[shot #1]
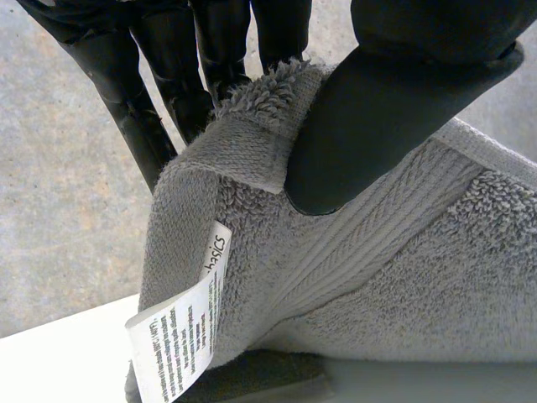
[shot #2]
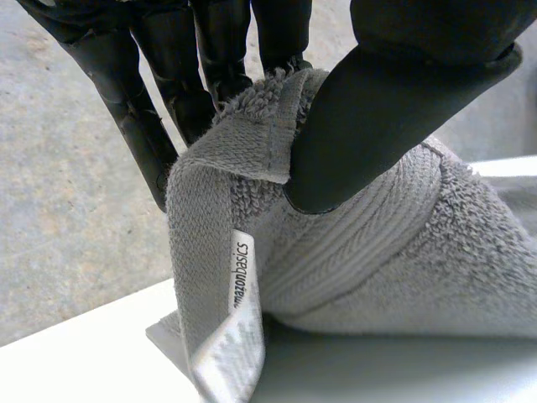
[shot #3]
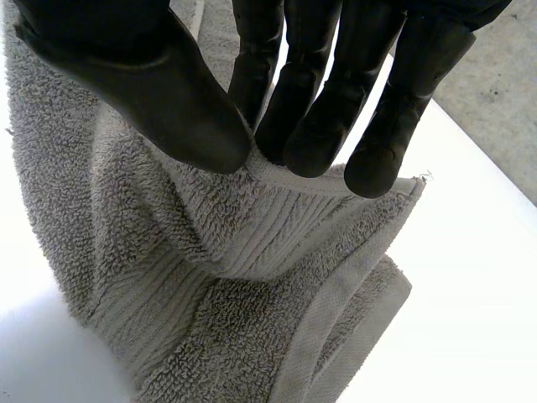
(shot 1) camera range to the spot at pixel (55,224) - 532 millimeters
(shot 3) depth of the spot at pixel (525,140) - 559 millimeters
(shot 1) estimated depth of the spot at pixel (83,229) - 550 millimeters
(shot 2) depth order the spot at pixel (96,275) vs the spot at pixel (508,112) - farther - the spot at pixel (508,112)
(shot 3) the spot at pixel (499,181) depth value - 557 millimeters
